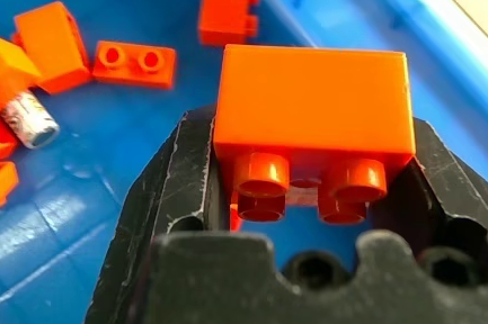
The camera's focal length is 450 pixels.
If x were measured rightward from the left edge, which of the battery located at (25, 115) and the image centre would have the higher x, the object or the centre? the centre
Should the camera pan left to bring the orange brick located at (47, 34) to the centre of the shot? yes
